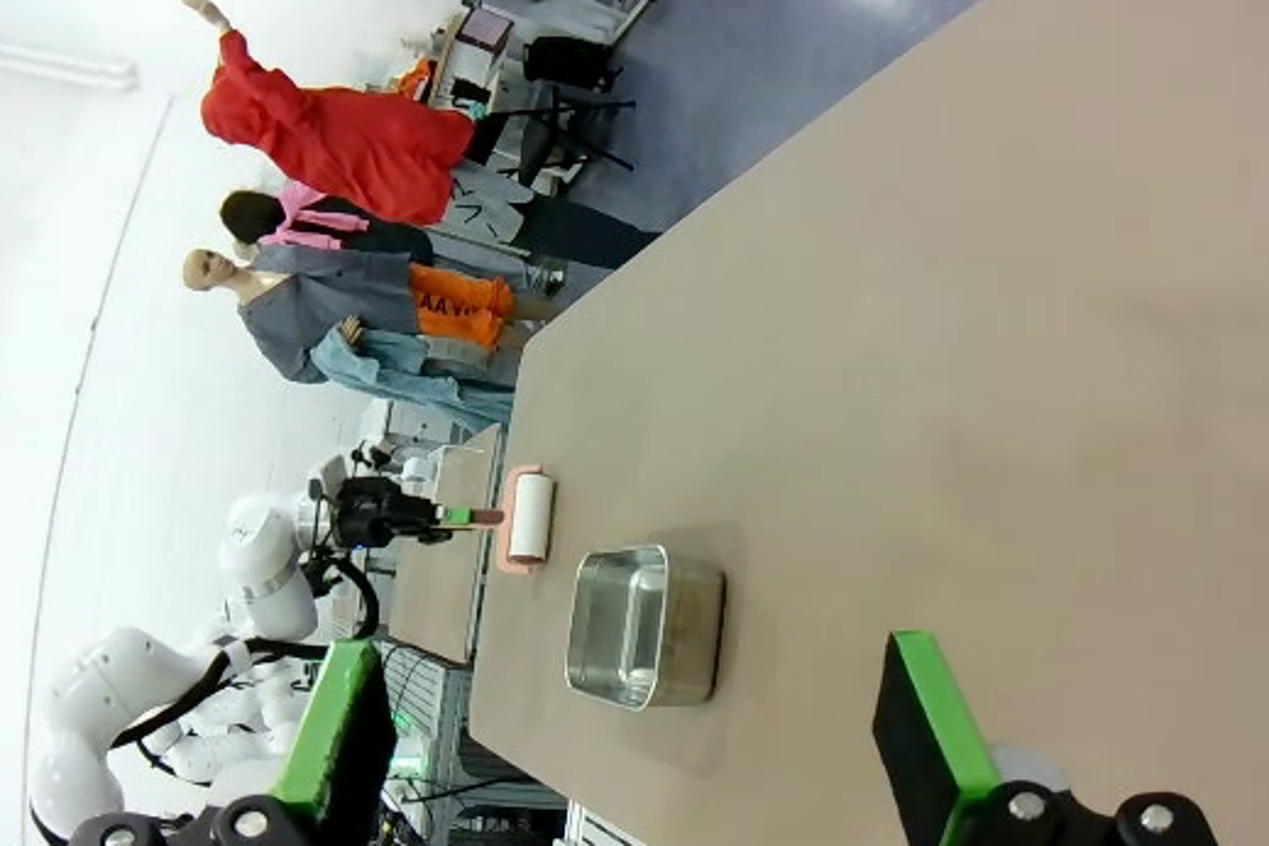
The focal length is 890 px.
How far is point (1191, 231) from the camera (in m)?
0.351
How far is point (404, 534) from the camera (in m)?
1.095
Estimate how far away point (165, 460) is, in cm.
432.3
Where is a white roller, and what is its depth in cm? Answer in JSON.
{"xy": [534, 487], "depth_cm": 105.8}
